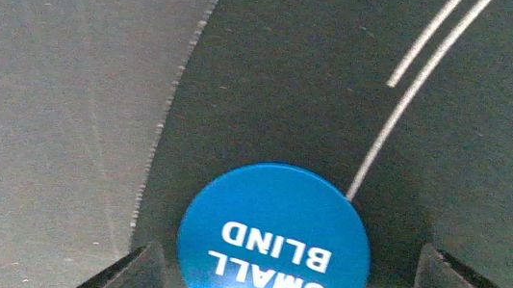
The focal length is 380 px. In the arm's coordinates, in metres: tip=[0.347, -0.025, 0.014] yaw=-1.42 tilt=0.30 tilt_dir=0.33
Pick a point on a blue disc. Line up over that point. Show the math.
Blue disc: at (274, 253)
Going straight down, the gripper lands at: (292, 267)
Gap right in the picture ≈ -0.005 m
Gap up in the picture ≈ 0.004 m
Picture right, in the arm's axes = (cos(yaw), sin(yaw)) = (cos(-1.42), sin(-1.42)) = (0.150, -0.989)
Picture up, in the arm's axes = (-sin(yaw), cos(yaw)) = (0.989, 0.150)
Move = gap right × picture right + gap up × picture up = -0.005 × (0.150, -0.989) + 0.004 × (0.989, 0.150) = (0.003, 0.006) m
Target = tip + move = (0.347, -0.025) + (0.003, 0.006) = (0.350, -0.019) m
Distance to move = √(0.003² + 0.006²) = 0.007 m
Lined up already (within 0.02 m)? 0.007 < 0.02, so yes
